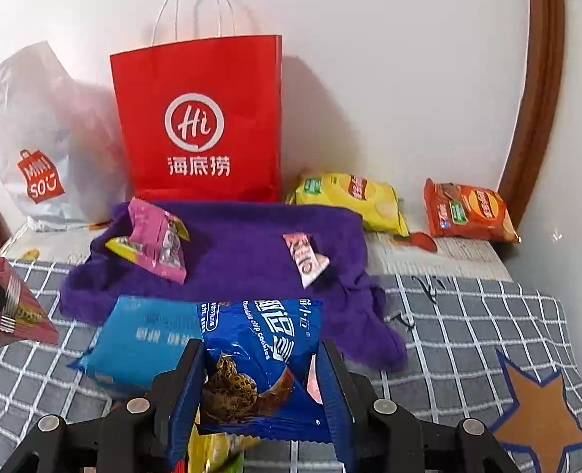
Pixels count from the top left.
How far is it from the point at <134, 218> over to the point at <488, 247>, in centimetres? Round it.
56

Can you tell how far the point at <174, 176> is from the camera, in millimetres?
430

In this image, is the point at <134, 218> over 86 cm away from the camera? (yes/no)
No

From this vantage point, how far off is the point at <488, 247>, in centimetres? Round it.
46

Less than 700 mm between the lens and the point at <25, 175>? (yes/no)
Yes

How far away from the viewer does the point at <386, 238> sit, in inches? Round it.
18

